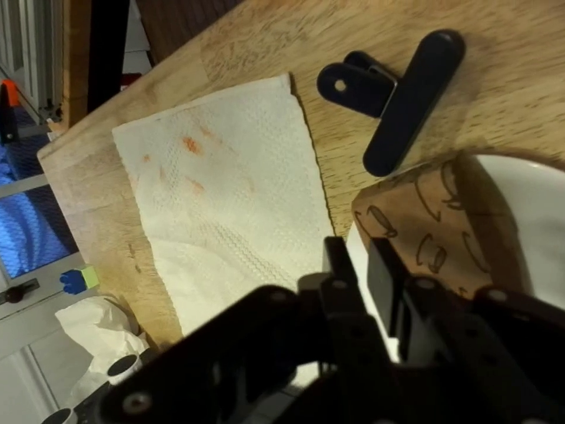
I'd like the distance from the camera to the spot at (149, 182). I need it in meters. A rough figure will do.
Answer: About 0.45 m from the camera.
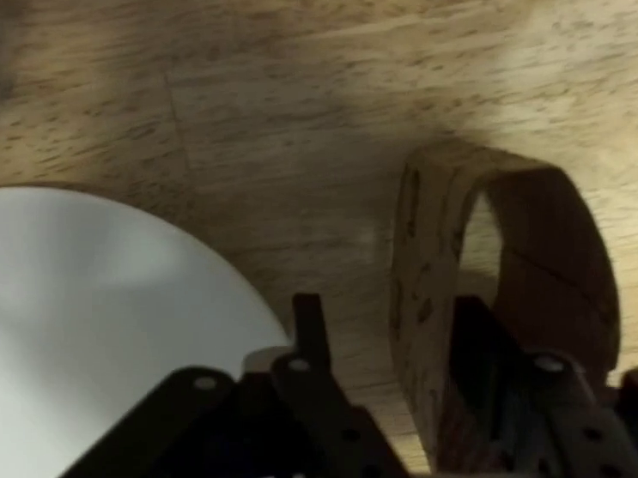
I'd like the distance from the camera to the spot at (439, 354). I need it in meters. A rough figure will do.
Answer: About 0.16 m from the camera.
